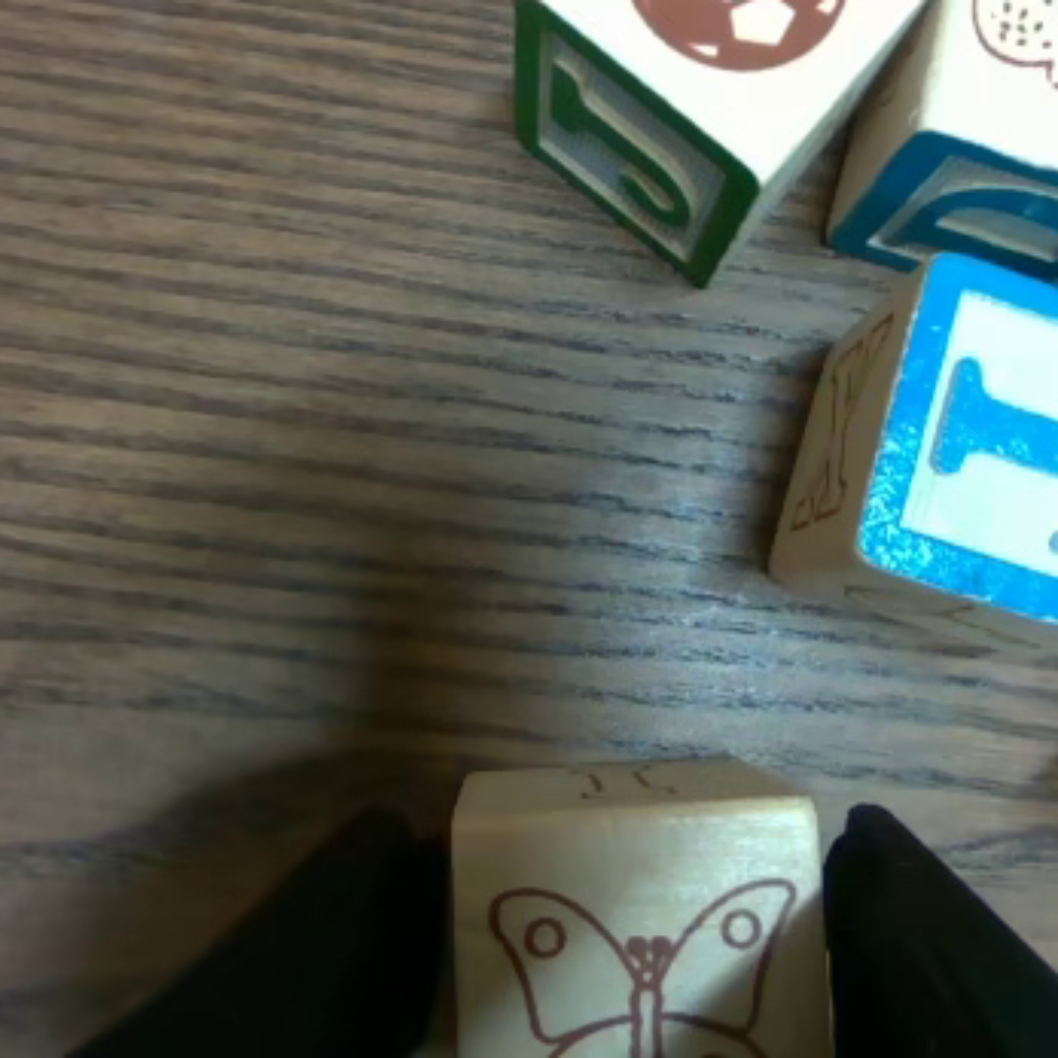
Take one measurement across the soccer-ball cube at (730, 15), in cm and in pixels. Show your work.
Actual size ≈ 1.8 cm
Edges: (644, 15), (836, 15)
Size in pixels = 836 − 644 = 192 px
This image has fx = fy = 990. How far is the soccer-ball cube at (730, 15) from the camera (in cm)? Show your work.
Depth = focal length × actual size / size in pixels = 990 × 1.8 / 192 = 9.3 cm
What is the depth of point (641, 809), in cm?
8.1
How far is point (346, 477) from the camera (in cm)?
11.2
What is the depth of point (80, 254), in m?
0.113
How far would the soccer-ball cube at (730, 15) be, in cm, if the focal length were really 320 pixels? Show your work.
Depth = focal length × actual size / size in pixels = 320 × 1.8 / 192 = 3.0 cm
